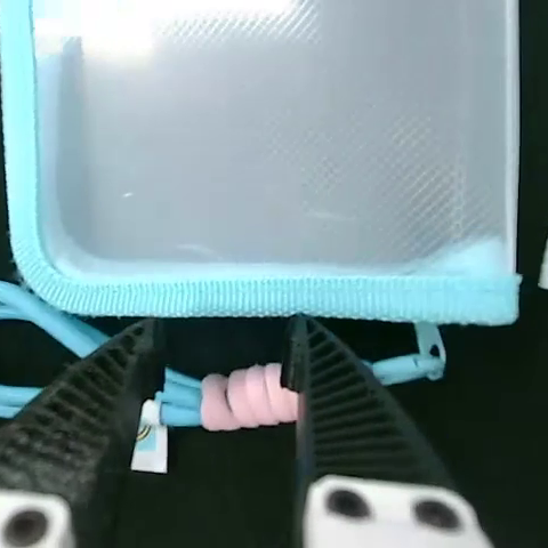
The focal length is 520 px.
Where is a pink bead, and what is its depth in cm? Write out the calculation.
Position in the image: (244, 396)
Opposite edges: (244, 369), (252, 428)
Size in the image = √((252 - 244)² + (428 - 369)²) = 60 px
Physical size ≈ 1.7 cm
Distance = focal length · physical size / size in the image = 520 · 1.7 / 60 = 14.7 cm
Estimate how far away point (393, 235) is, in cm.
14.1
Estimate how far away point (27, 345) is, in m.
0.175
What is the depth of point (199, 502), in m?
0.161
